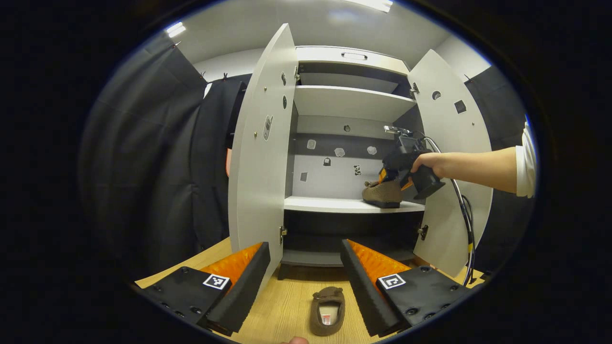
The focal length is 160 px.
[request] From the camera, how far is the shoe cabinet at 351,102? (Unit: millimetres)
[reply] 554
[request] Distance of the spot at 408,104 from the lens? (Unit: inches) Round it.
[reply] 18
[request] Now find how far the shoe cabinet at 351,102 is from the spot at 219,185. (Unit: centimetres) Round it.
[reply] 99
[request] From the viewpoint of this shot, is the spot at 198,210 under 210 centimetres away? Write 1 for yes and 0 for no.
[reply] 1
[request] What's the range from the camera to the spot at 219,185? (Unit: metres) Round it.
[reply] 0.96
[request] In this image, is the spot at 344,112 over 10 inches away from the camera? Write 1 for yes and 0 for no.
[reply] 1
